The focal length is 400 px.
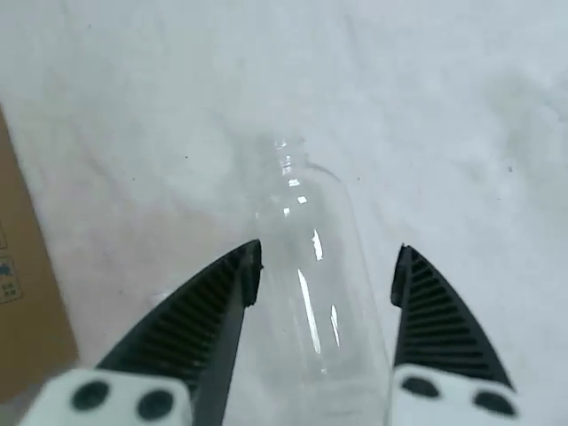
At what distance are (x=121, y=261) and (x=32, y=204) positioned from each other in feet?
0.176

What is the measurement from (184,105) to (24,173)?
8.8cm

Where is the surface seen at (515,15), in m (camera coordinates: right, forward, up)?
(0.097, 0.174, 0.086)

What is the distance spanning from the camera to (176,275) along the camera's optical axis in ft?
0.620

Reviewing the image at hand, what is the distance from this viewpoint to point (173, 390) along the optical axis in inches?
2.90

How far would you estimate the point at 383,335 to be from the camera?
0.586ft

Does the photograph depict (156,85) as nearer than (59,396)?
No

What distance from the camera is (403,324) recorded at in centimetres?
9.6

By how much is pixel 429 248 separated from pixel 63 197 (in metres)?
0.174

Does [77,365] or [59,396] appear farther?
[77,365]

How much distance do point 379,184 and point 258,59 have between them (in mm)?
80

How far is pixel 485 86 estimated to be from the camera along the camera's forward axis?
0.575 ft

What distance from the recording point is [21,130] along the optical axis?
199 mm

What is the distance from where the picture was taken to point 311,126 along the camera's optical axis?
0.182 metres

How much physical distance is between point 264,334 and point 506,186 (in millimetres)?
125

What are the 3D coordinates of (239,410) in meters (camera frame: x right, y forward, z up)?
(-0.024, 0.184, -0.091)

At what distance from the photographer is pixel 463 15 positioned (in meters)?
0.177

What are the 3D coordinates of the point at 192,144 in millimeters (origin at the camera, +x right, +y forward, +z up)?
(-47, 188, 32)

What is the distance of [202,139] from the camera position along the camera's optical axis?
188 millimetres

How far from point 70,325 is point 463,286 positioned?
0.186m

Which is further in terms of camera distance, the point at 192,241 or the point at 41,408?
the point at 192,241
